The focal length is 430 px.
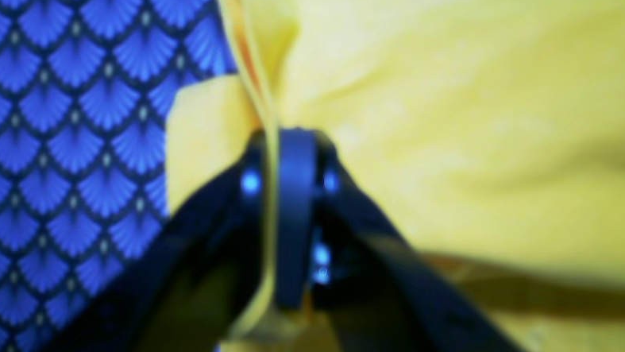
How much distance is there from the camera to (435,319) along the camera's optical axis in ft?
0.21

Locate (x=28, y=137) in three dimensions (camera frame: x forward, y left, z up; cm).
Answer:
(20.0, 13.9, 1.9)

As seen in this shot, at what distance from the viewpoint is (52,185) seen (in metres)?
0.20

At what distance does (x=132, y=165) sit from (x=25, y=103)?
0.231ft

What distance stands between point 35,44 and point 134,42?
59mm

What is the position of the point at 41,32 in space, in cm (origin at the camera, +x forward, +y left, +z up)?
(19.8, 13.0, 6.9)

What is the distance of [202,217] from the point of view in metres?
0.08

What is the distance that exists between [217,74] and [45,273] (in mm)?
130

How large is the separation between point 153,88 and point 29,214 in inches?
3.65

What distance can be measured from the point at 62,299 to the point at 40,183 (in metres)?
0.06

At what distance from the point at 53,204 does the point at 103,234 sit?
33 millimetres

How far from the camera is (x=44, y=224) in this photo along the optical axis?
0.650 feet

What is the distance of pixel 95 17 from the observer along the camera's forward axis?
0.19m

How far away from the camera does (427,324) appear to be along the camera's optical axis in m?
0.06

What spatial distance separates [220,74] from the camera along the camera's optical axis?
0.558ft

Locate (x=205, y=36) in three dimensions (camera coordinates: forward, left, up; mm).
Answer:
(171, 43, 56)

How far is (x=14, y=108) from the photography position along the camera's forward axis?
0.665 ft

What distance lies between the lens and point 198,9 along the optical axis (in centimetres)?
17.3
